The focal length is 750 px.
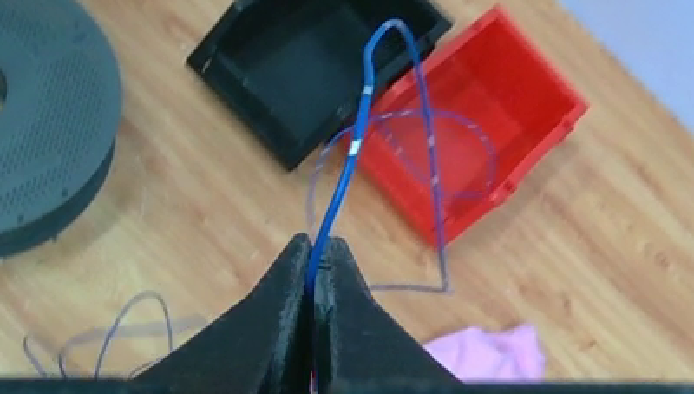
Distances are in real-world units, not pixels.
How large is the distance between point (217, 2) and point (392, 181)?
0.713 feet

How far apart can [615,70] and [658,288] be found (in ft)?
0.753

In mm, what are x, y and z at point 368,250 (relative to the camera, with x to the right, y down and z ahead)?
(18, 43, 607)

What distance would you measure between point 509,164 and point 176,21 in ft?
1.001

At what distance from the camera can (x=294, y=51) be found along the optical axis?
0.640 meters

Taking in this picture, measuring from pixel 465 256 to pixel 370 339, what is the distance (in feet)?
1.811

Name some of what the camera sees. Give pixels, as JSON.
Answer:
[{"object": "thin dark blue cable", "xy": [368, 84]}]

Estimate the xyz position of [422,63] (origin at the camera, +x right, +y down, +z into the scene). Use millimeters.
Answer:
(61, -108, 597)

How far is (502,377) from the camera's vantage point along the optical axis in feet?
1.876

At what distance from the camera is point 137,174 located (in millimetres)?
563

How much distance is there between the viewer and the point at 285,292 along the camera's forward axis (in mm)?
111

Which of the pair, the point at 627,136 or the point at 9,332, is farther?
the point at 627,136

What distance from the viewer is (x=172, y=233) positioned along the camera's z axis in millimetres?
557

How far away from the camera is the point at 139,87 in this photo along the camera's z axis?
586mm

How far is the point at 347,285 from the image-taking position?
11.5 cm

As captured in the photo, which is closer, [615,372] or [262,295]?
[262,295]

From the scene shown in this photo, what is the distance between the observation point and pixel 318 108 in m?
0.630

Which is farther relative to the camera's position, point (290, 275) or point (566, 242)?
point (566, 242)
